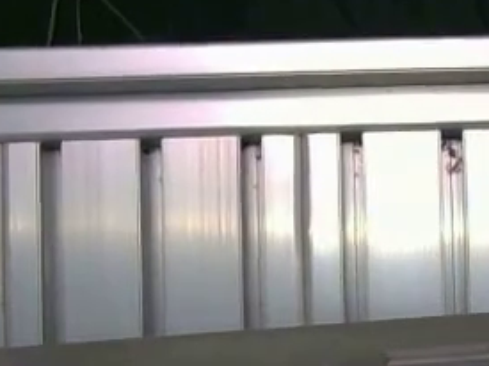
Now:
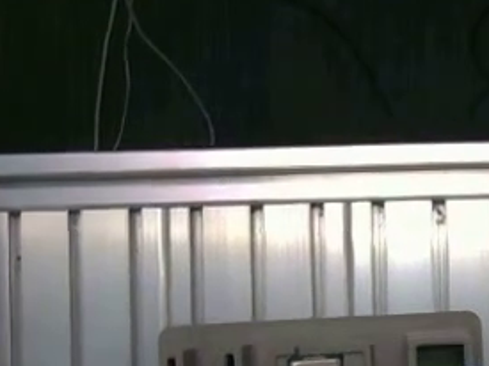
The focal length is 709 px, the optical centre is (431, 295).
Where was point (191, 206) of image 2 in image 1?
[42, 142]
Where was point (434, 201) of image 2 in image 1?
[445, 133]
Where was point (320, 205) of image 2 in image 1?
[257, 140]
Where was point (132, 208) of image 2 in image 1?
out of view
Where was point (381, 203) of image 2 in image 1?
[357, 137]
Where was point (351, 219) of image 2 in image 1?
[307, 165]
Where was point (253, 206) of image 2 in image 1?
[145, 143]
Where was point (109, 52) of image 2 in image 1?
[58, 14]
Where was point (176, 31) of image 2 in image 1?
out of view
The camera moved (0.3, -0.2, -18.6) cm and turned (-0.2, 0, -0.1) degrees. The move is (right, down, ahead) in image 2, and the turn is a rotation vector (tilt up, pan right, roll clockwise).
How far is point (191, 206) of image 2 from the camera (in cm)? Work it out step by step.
In image 1: (42, 142)
Lens distortion: small
With the camera's turn undone = (42, 142) rotated by (0.2, 0, 0.1) degrees = (42, 139)
Shift in x = 42 - 191 = -149 px
Pixels from centre = 42 - 431 = -389 px
Depth = (focal length · move right - pixels from centre · move ahead) / shift = (709 · 0.3 - (-389) · (-18.6)) / (-149) = (212.7 - 7235.4) / (-149) = -7022.7 / (-149) = 47.1 cm
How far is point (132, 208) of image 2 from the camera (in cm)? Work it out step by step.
In image 1: out of view, so can't triangulate
Depth by eye ≈ 46.6 cm
